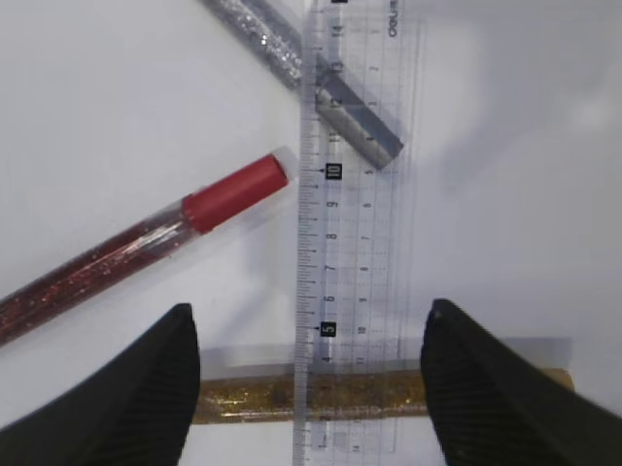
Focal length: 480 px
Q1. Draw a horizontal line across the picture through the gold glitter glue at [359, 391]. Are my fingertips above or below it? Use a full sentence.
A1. In the picture, the fingertips are above the gold glitter glue at [359, 391].

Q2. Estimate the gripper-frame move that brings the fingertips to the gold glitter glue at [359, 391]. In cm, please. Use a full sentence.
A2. The displacement from the fingertips to the gold glitter glue at [359, 391] in the end-effector frame is 1.7cm to the right, 4.5cm down and 1.9cm forward.

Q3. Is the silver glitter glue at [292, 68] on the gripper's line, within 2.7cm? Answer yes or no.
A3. No.

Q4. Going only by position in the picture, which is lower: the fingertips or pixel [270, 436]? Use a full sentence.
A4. In the picture, pixel [270, 436] appears lower than the fingertips.

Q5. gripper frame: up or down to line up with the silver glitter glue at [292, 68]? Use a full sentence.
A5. In the gripper's own frame, the vertical direction toward the silver glitter glue at [292, 68] is up.

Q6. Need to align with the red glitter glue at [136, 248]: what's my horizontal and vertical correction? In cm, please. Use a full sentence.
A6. Pointing the fingers straight at the red glitter glue at [136, 248] calls for a shift of 5.4cm to the left and 0.0cm up.

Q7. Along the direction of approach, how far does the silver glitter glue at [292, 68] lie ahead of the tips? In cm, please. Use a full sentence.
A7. Along the gripper's pointing direction, the silver glitter glue at [292, 68] lies ahead of the fingertips by 5.0cm.

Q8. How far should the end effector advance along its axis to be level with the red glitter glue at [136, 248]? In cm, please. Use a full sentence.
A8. The along-axis distance from the fingertips to the red glitter glue at [136, 248] works out to 3.7cm.

